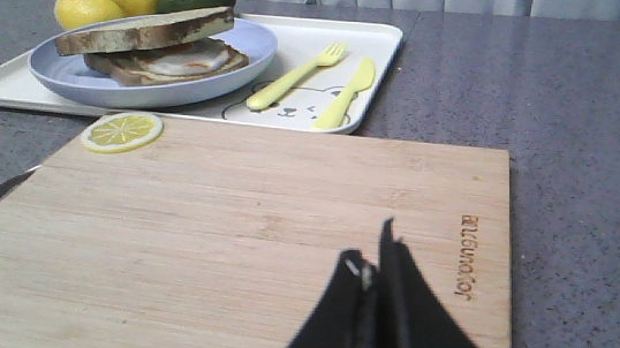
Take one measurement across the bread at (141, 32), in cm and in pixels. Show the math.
Real size: about 16.4 cm
Edge pixels: (55, 44), (232, 21)
Size in pixels = sqrt((232 - 55)^2 + (44 - 21)^2) = 178 px
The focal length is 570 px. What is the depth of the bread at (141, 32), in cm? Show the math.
Distance = focal length * real size / size in pixels = 570 * 16.4 / 178 = 52.5 cm
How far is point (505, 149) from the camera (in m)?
0.45
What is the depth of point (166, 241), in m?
0.34
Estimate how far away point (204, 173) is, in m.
0.40
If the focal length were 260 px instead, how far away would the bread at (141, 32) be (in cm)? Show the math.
Distance = focal length * real size / size in pixels = 260 * 16.4 / 178 = 24.0 cm
